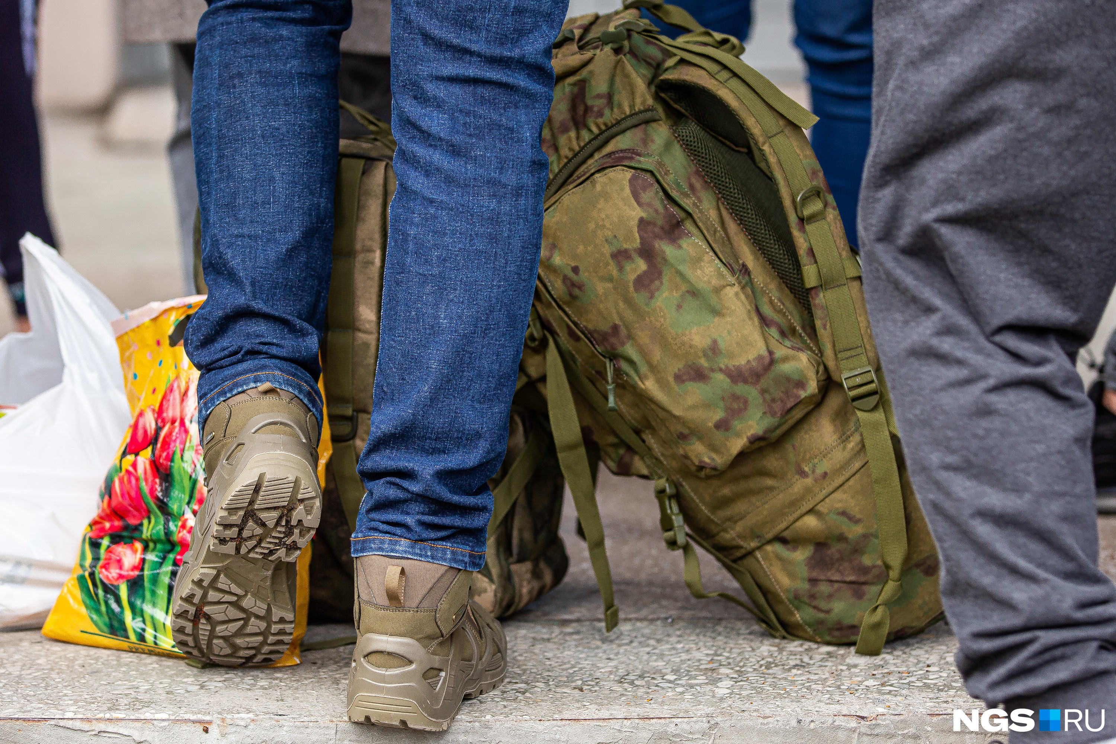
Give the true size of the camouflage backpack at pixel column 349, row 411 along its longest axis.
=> 1.8 feet
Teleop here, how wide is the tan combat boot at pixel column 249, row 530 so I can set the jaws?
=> 0.3 feet
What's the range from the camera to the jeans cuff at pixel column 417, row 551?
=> 4.3 feet
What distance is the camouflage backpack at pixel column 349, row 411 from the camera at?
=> 5.1 feet
